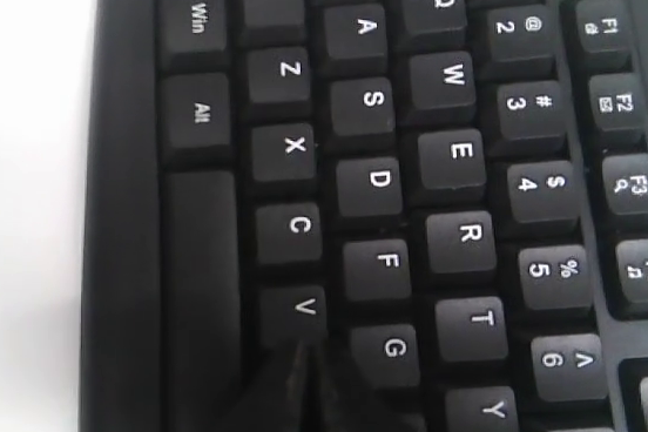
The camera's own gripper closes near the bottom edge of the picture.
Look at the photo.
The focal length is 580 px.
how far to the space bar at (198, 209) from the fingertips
2.0 inches
